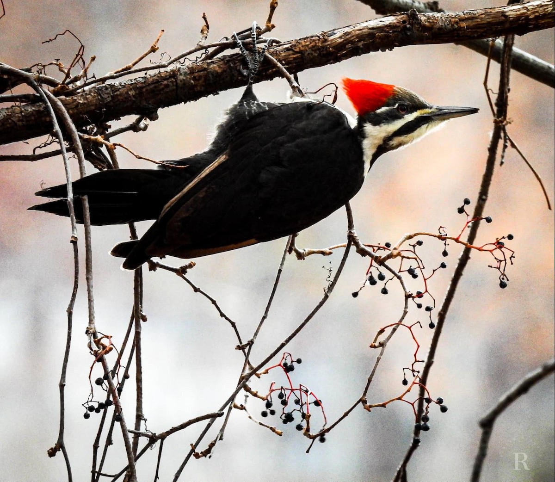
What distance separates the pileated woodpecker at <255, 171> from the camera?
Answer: 83.5 centimeters
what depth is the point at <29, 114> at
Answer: 81.4 centimeters
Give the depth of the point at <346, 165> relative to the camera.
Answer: 84.2 centimeters
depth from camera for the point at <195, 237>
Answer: 82.1 centimeters
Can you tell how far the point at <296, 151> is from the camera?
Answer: 84.0 centimeters
